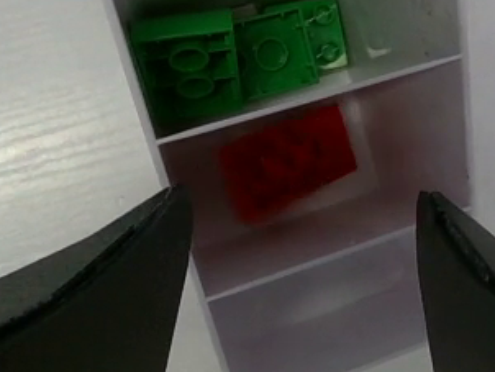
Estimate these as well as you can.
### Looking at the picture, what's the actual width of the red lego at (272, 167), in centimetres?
3.1 centimetres

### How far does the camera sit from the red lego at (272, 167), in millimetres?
245 millimetres

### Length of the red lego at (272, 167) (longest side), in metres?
0.052 metres

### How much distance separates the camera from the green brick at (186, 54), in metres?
0.218 metres

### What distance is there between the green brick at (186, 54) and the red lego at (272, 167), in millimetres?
56 millimetres

